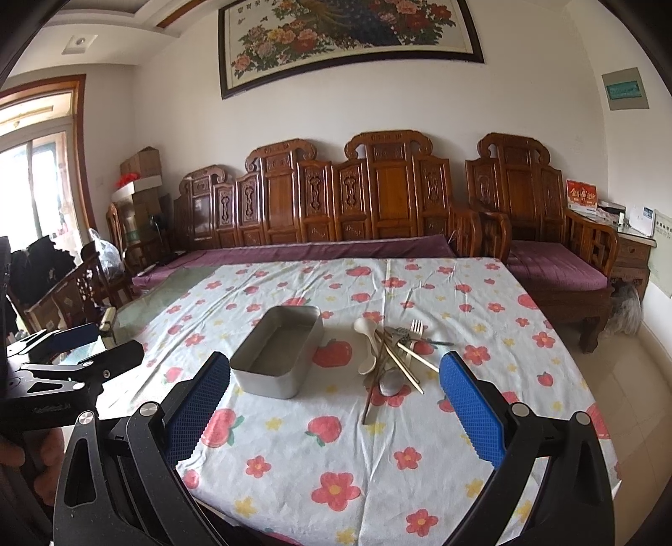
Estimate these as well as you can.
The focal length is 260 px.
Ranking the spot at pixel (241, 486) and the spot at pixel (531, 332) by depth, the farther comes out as the spot at pixel (531, 332).
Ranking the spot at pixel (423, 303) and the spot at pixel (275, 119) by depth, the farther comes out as the spot at pixel (275, 119).
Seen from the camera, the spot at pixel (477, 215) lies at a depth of 84 centimeters.
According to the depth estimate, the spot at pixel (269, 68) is 127 centimeters from the camera.
